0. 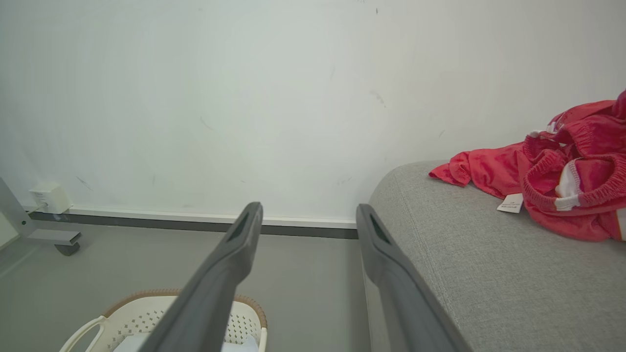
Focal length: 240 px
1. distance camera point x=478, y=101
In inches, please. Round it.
20 in
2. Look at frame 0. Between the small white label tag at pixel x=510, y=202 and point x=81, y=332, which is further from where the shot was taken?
point x=81, y=332
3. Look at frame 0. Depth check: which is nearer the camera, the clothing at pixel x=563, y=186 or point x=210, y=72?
the clothing at pixel x=563, y=186
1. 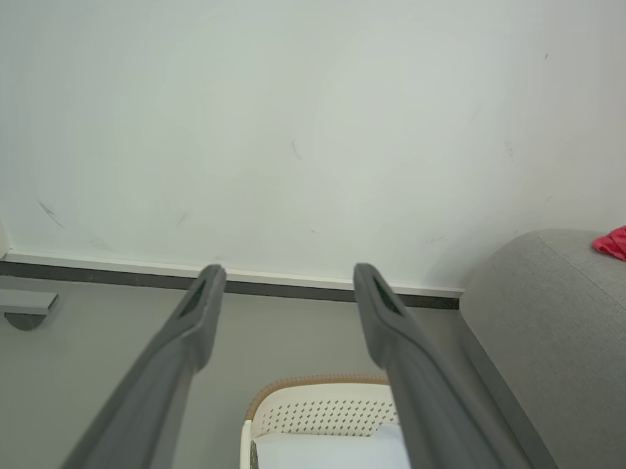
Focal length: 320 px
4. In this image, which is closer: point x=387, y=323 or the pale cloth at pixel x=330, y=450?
point x=387, y=323
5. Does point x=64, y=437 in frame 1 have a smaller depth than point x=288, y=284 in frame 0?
yes
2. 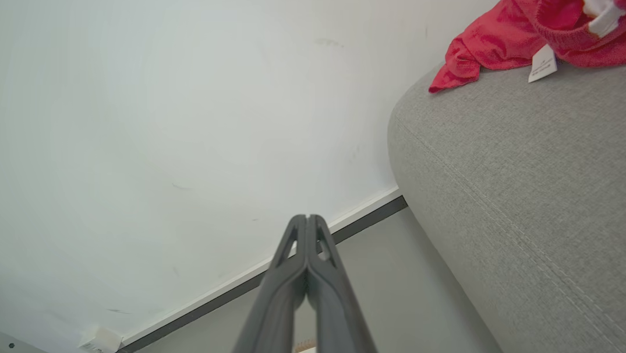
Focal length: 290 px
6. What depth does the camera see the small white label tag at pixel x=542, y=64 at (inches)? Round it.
10 in
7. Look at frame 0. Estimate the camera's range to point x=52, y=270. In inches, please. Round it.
26 in
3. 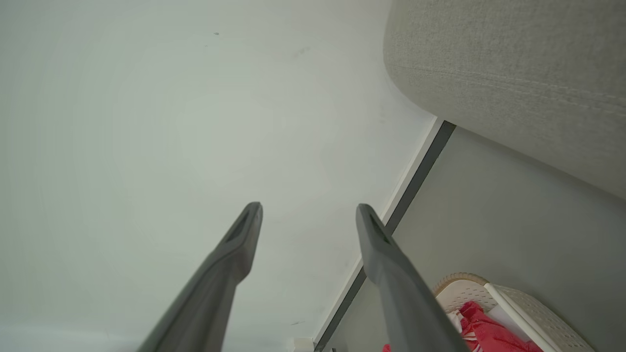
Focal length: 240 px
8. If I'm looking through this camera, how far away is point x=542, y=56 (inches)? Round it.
6 in
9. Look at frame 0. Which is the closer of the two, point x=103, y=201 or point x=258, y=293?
point x=258, y=293
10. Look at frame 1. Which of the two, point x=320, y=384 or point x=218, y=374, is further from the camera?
point x=218, y=374
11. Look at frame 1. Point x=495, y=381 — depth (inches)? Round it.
25 in
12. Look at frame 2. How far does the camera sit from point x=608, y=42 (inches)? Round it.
8 in
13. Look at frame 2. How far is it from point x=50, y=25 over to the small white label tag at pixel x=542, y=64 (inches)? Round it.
27 in
